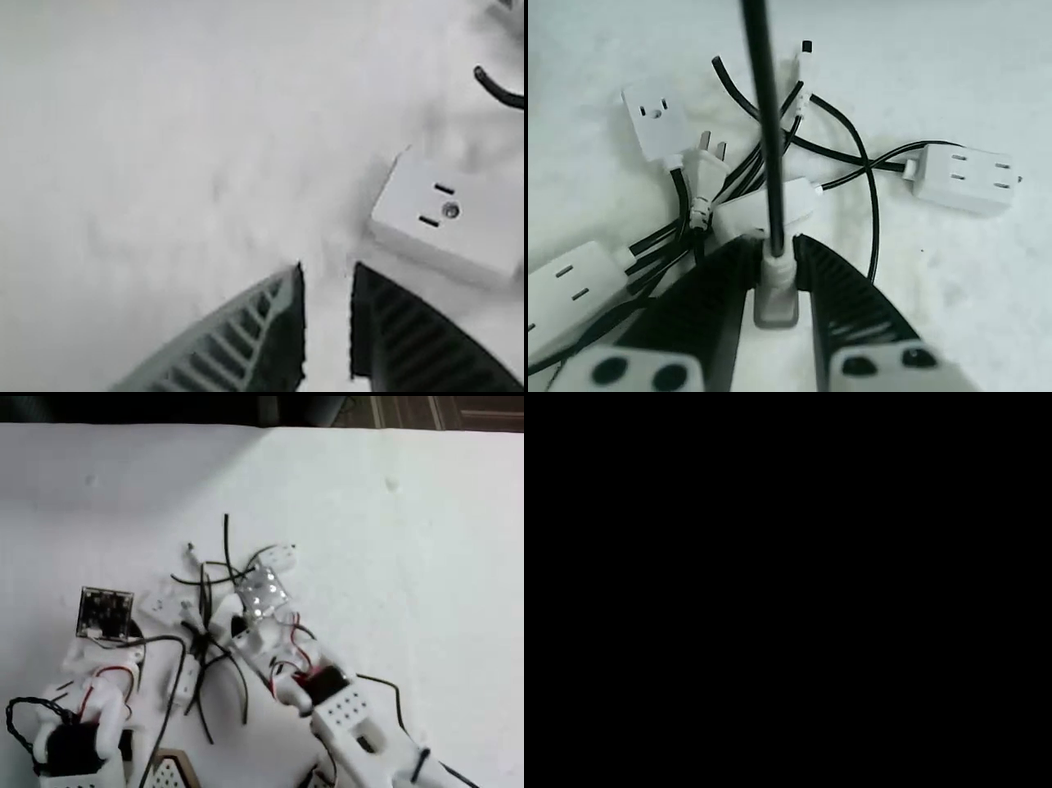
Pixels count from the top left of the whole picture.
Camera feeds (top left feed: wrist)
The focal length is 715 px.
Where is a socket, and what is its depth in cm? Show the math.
Position in the image: (450, 222)
Edge pixels: (448, 273), (474, 175)
Apparent size = sqrt((474 - 448)^2 + (273 - 175)^2) = 101 px
Real size: about 3.3 cm
Depth = focal length * real size / apparent size = 715 * 3.3 / 101 = 23.4 cm
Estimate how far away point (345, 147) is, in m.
0.270
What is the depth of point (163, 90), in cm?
30.0
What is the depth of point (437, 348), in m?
0.110
